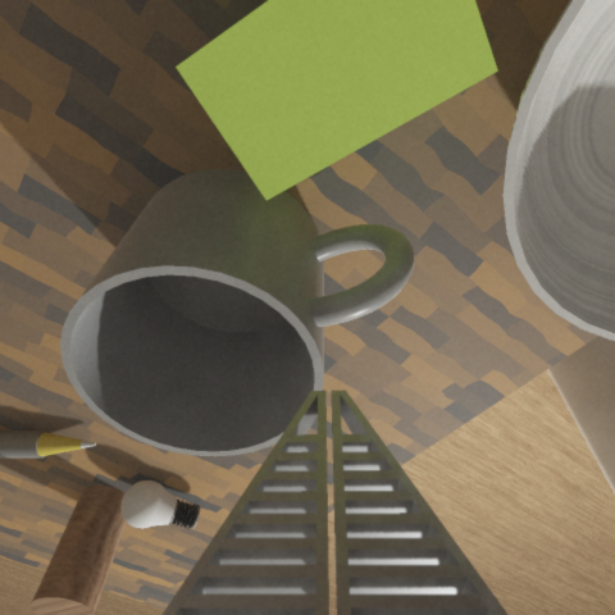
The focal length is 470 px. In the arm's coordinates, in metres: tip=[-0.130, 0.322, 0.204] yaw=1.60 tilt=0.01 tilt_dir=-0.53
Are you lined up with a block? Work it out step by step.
Block: pixel (332, 77)
Going straight down, the gripper lands at: (326, 171)
Error right in the picture ~ 0.002 m
Error up in the picture ~ 0.045 m
Picture right, in the arm's axes = (cos(yaw), sin(yaw)) = (cos(1.60), sin(1.60)) = (-0.029, 1.000)
Picture up, in the arm's axes = (-sin(yaw), cos(yaw)) = (-1.000, -0.029)
Move = error right * picture right + error up * picture up = 0.002 * (-0.029, 1.000) + 0.045 * (-1.000, -0.029) = (-0.045, 0.001) m
Target = tip + move = (-0.130, 0.322) + (-0.045, 0.001) = (-0.175, 0.323) m
Length of the move = sqrt((-0.045)**2 + 0.001**2) = 0.045 m
Lined up (within 0.02 m)? 0.045 >= 0.02, so no
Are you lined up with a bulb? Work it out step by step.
Bulb: pixel (156, 508)
Going straight down, the gripper lands at: (326, 171)
Error right in the picture ~ -0.112 m
Error up in the picture ~ -0.211 m
Picture right, in the arm's axes = (cos(yaw), sin(yaw)) = (cos(1.60), sin(1.60)) = (-0.029, 1.000)
Picture up, in the arm's axes = (-sin(yaw), cos(yaw)) = (-1.000, -0.029)
Move = error right * picture right + error up * picture up = -0.112 * (-0.029, 1.000) + (-0.211) * (-1.000, -0.029) = (0.214, -0.106) m
Target = tip + move = (-0.130, 0.322) + (0.214, -0.106) = (0.084, 0.216) m
Length of the move = sqrt(0.214**2 + (-0.106)**2) = 0.239 m
Lined up (within 0.02 m)? 0.239 >= 0.02, so no
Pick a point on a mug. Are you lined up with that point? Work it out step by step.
Mug: pixel (210, 333)
Going straight down, the gripper lands at: (326, 171)
Error right in the picture ~ -0.058 m
Error up in the picture ~ -0.077 m
Picture right, in the arm's axes = (cos(yaw), sin(yaw)) = (cos(1.60), sin(1.60)) = (-0.029, 1.000)
Picture up, in the arm's axes = (-sin(yaw), cos(yaw)) = (-1.000, -0.029)
Move = error right * picture right + error up * picture up = -0.058 * (-0.029, 1.000) + (-0.077) * (-1.000, -0.029) = (0.079, -0.056) m
Target = tip + move = (-0.130, 0.322) + (0.079, -0.056) = (-0.051, 0.266) m
Length of the move = sqrt(0.079**2 + (-0.056)**2) = 0.097 m
Lined up (within 0.02 m)? 0.097 >= 0.02, so no
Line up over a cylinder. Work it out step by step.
Cylinder: pixel (82, 555)
Going straight down, the gripper lands at: (326, 171)
Error right in the picture ~ -0.154 m
Error up in the picture ~ -0.221 m
Picture right, in the arm's axes = (cos(yaw), sin(yaw)) = (cos(1.60), sin(1.60)) = (-0.029, 1.000)
Picture up, in the arm's axes = (-sin(yaw), cos(yaw)) = (-1.000, -0.029)
Move = error right * picture right + error up * picture up = -0.154 * (-0.029, 1.000) + (-0.221) * (-1.000, -0.029) = (0.225, -0.148) m
Target = tip + move = (-0.130, 0.322) + (0.225, -0.148) = (0.095, 0.174) m
Length of the move = sqrt(0.225**2 + (-0.148)**2) = 0.269 m
Already lined up (within 0.02 m)? 0.269 >= 0.02, so no
